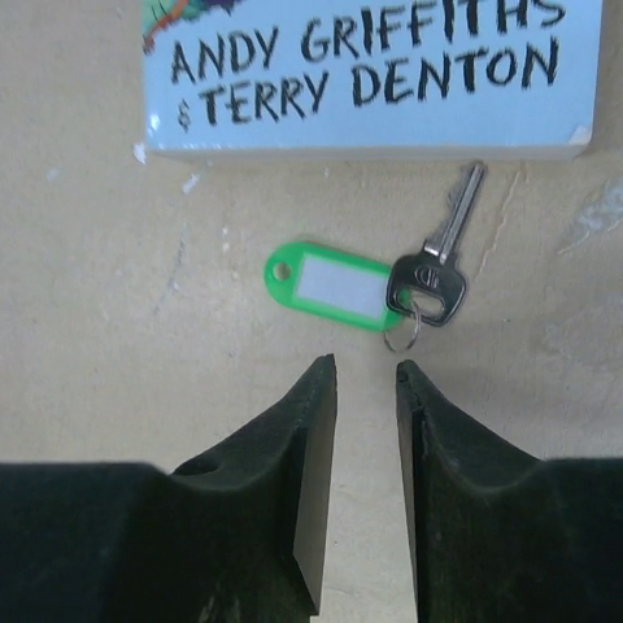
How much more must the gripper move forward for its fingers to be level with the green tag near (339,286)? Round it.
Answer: Roughly 3 cm
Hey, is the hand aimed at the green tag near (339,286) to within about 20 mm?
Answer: Yes
